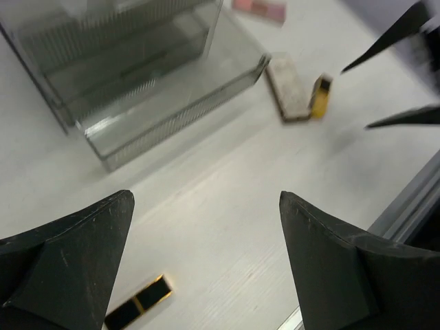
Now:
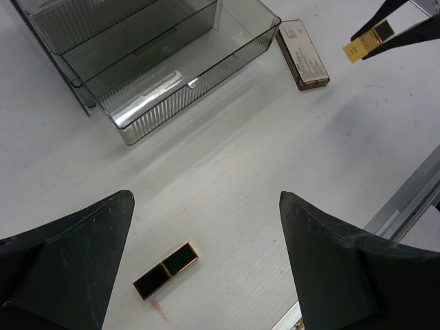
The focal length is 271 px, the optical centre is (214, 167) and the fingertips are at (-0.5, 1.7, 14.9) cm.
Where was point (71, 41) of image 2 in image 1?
[56, 61]
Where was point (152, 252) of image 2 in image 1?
[125, 284]
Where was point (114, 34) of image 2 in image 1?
[102, 57]
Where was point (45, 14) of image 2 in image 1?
[30, 35]
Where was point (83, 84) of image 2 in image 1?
[65, 105]
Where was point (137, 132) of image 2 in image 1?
[120, 158]
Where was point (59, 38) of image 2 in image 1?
[43, 58]
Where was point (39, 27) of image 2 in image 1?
[22, 47]
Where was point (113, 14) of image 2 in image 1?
[103, 37]
